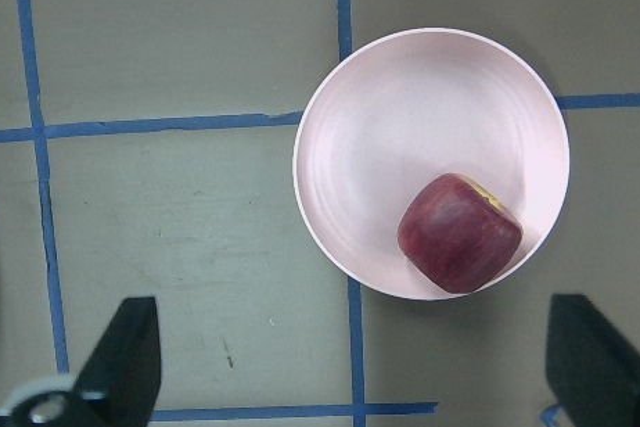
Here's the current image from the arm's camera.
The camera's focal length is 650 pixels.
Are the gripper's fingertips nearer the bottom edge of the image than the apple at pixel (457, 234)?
yes
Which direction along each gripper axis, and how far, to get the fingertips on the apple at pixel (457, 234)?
8.1 centimetres right, 6.3 centimetres down and 24.9 centimetres forward
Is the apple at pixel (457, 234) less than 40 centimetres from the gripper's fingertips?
yes
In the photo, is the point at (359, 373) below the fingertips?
yes
